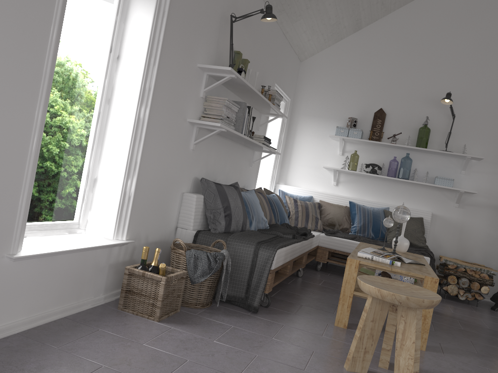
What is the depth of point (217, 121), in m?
3.468
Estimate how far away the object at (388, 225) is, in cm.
399.7
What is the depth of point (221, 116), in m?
3.494
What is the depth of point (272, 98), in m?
4.585
